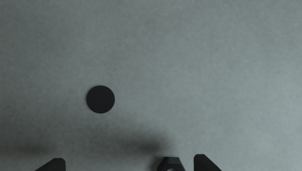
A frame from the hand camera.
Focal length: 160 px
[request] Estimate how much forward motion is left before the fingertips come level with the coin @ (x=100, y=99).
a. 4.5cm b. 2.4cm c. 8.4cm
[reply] b
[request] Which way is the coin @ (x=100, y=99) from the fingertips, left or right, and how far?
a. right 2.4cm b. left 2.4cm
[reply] b
